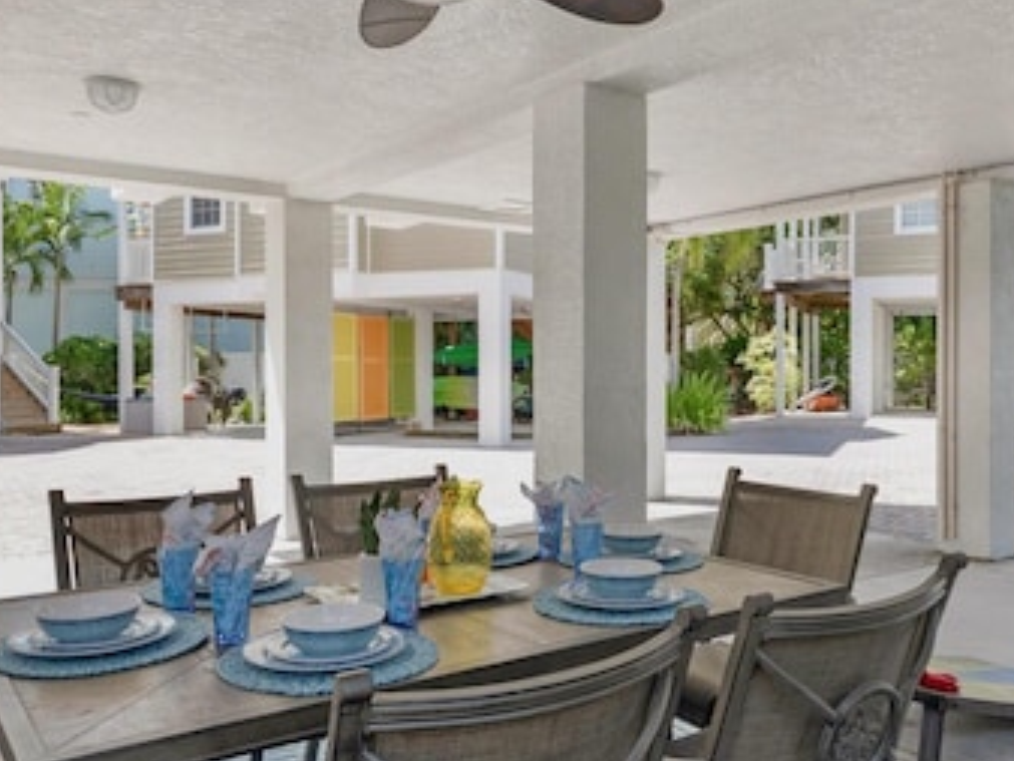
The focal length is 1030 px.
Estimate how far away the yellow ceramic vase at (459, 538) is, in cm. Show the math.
Endpoints: (466, 479), (455, 599)
Actual span: about 28.9 cm
Span in pixels = sqrt((466 - 455)^2 + (599 - 479)^2) = 121 px
Distance from the camera = focal length * actual span / span in pixels = 1030 * 28.9 / 121 = 246.0 cm
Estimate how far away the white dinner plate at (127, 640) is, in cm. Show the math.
Endpoints: (6, 649), (178, 624)
Actual span: about 32.8 cm
Span in pixels = sqrt((178 - 6)^2 + (649 - 624)^2) = 174 px
Distance from the camera = focal length * actual span / span in pixels = 1030 * 32.8 / 174 = 194.2 cm
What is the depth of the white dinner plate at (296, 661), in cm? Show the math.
Endpoints: (240, 654), (408, 644)
Actual span: about 30.3 cm
Span in pixels = sqrt((408 - 240)^2 + (654 - 644)^2) = 168 px
Distance from the camera = focal length * actual span / span in pixels = 1030 * 30.3 / 168 = 185.8 cm
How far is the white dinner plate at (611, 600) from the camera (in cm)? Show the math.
Endpoints: (552, 596), (685, 597)
Actual span: about 29.7 cm
Span in pixels = sqrt((685 - 552)^2 + (597 - 596)^2) = 133 px
Distance from the camera = focal length * actual span / span in pixels = 1030 * 29.7 / 133 = 230.0 cm
